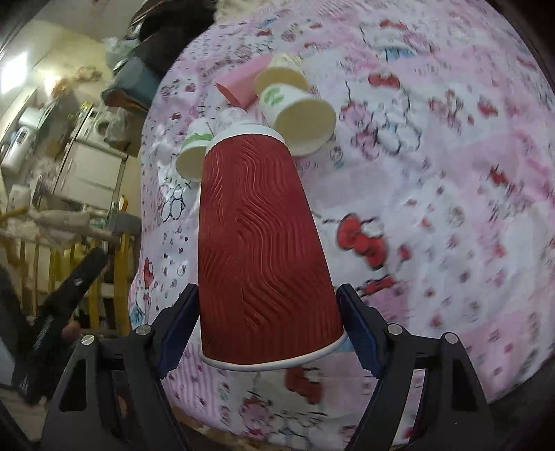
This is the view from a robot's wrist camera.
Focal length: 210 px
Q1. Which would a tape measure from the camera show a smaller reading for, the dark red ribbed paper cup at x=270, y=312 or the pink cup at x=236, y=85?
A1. The dark red ribbed paper cup.

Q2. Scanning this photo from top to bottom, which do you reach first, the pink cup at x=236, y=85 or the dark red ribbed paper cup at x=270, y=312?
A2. The pink cup.

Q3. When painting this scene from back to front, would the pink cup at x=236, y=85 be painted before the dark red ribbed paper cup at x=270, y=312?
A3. Yes.

